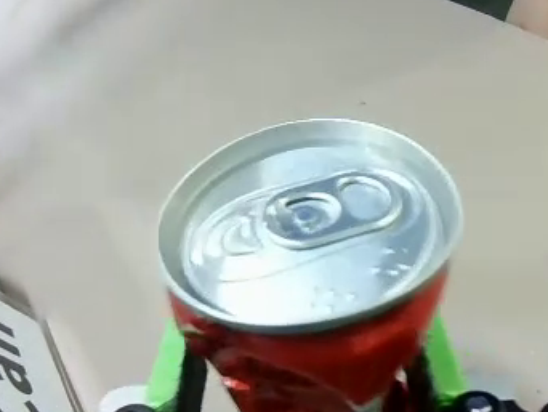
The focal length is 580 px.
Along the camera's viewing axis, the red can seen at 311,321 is 8 centimeters out.
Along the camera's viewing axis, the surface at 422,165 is 10 centimeters out.
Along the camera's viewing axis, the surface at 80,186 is 34 centimeters out.
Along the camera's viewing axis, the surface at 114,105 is 39 centimeters out.
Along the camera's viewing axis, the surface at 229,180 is 11 centimeters out.
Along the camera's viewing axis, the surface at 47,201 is 35 centimeters out.
